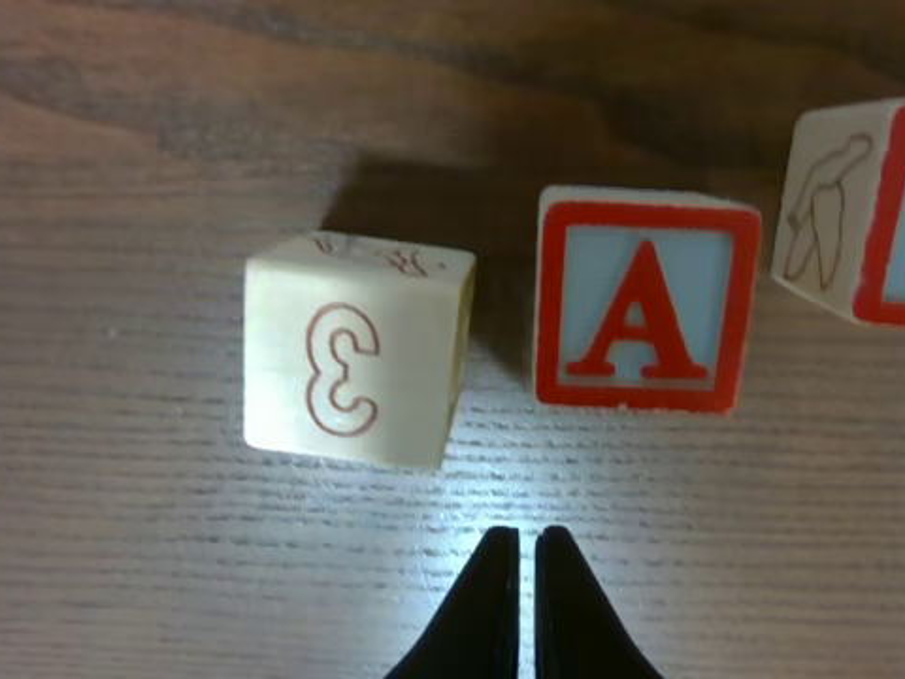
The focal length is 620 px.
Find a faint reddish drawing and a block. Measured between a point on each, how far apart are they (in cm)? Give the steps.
Faint reddish drawing: at (822, 191), depth ≈ 9.4 cm
Block: at (645, 251), depth ≈ 8.3 cm
Gap across the image ≈ 3.2 cm
Depth gap = 9.4 - 8.3 = 1.1 cm
Distance = sqrt(gap across the image^2 + depth gap^2) = sqrt(3.2^2 + 1.1^2) = 3.4 cm
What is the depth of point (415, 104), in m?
0.106
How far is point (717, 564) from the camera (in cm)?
13.3
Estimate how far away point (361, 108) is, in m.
0.106
